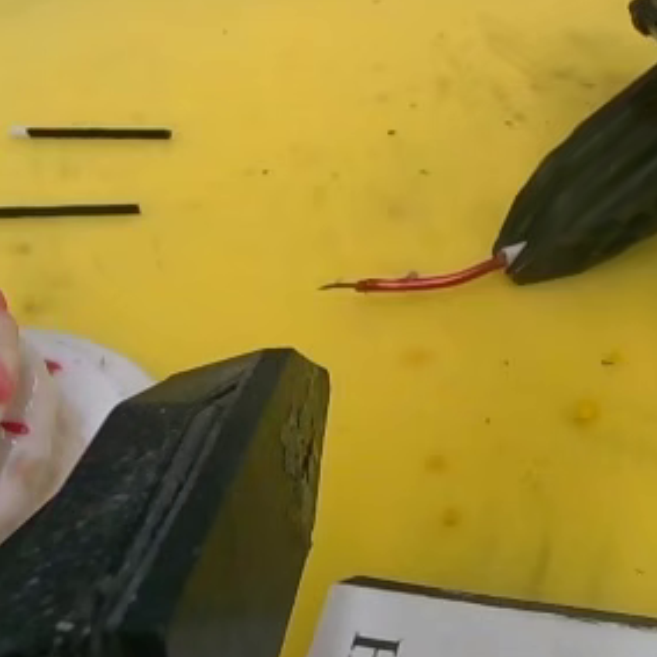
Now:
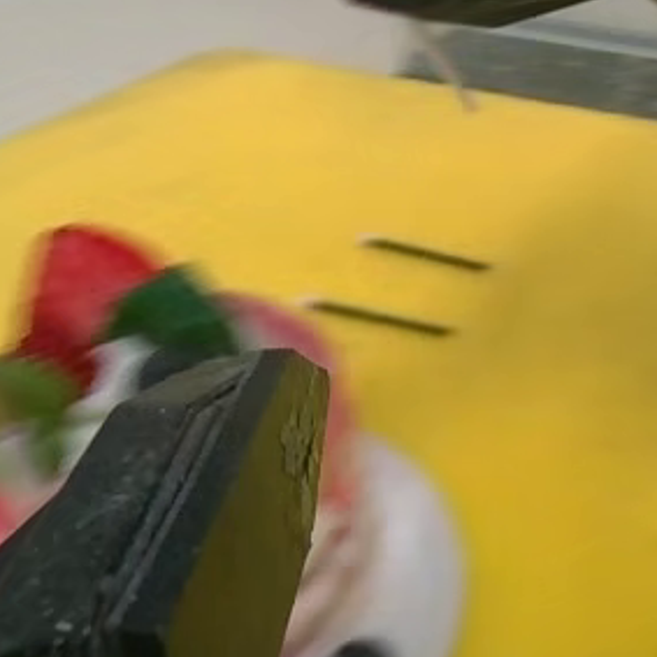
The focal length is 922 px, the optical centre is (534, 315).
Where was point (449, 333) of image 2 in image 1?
[137, 209]
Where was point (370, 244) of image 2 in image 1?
[30, 135]
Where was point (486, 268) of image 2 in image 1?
[169, 134]
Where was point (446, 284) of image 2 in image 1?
[127, 159]
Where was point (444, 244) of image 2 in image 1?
[118, 119]
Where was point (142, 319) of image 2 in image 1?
out of view
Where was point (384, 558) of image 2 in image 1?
hidden
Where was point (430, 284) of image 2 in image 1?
[108, 163]
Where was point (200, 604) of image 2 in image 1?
on the gripper
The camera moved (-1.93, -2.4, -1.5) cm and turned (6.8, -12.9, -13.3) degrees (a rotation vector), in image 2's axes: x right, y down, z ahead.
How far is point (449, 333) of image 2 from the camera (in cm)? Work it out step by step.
In image 1: (137, 209)
Lens distortion: small
Without the rotation = (137, 209) rotated by (-6.8, 12.9, 13.3) degrees = (386, 263)
Parallax in y = 263 - 333 = -70 px
Pixels from centre = 263 - 315 = -52 px
Depth = (focal length * move down - pixels from centre * move ahead) / parallax = (922 * (-2.4) - (-52) * (-1.5)) / (-70) = (-2212.8 - 78) / (-70) = -2290.8 / (-70) = 32.7 cm
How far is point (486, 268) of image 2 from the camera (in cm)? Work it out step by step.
In image 1: (169, 134)
Lens distortion: small
Without the rotation = (169, 134) rotated by (-6.8, 12.9, 13.3) degrees = (431, 202)
Parallax in y = 202 - 268 = -66 px
Pixels from centre = 202 - 315 = -113 px
Depth = (focal length * move down - pixels from centre * move ahead) / parallax = (922 * (-2.4) - (-113) * (-1.5)) / (-66) = (-2212.8 - 169.5) / (-66) = -2382.3 / (-66) = 36.1 cm
